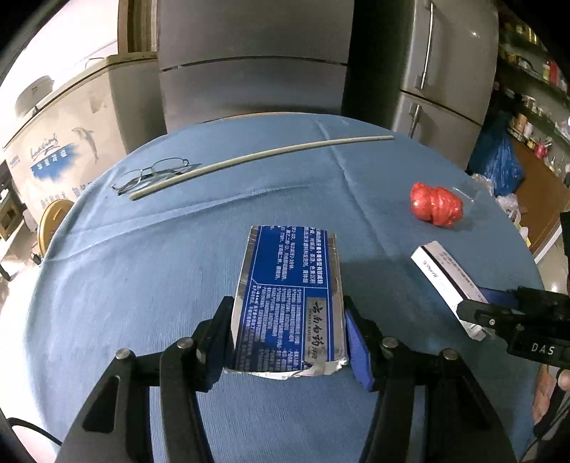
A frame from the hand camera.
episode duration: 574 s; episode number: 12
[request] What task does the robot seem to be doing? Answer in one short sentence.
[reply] It seems to be gripping a blue and silver packet on a table.
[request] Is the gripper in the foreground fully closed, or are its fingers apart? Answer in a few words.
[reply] Fingers apart, around a packet
[request] What is the distance between the camera and the long white rod seen at x=263, y=155? I need it in cm. No need to be exact. Answer in JSON.
[reply] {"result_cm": 33}
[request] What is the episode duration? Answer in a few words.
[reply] 574 s
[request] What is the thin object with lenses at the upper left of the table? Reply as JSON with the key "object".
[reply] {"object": "eyeglasses"}
[request] For this photo, is the point at x=416, y=222 or the round table seen at x=143, y=267 closer to the camera? Answer in JSON.
[reply] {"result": "round table seen at x=143, y=267"}
